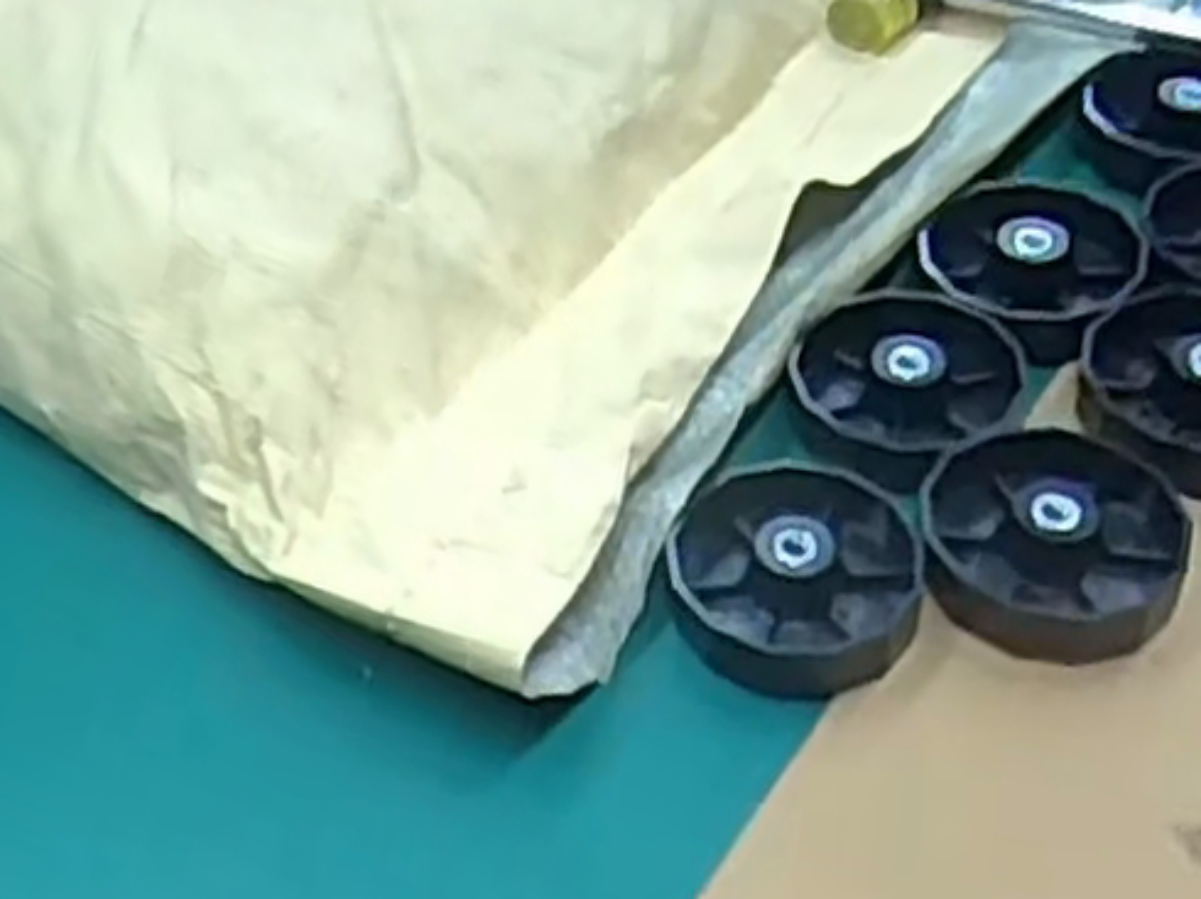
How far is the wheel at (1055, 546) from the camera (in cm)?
47.7
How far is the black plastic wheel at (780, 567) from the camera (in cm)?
47.9
